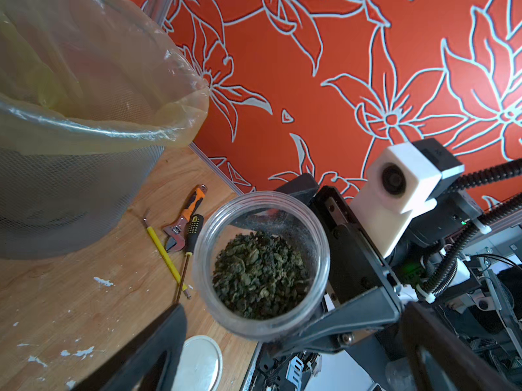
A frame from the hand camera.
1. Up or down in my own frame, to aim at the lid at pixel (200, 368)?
down
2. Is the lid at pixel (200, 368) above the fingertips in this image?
no
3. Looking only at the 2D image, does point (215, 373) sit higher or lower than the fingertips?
lower
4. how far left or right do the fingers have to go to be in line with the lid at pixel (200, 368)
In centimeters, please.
left: 13.3 cm
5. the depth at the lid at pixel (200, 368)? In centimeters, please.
~31.8 cm
